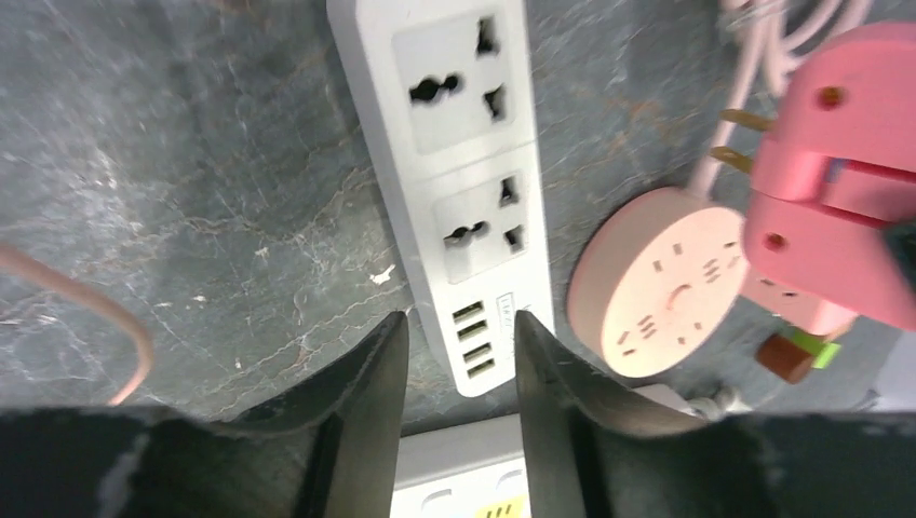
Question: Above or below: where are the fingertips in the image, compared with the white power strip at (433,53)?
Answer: Below.

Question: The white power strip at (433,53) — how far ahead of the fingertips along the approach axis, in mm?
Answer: ~44 millimetres.

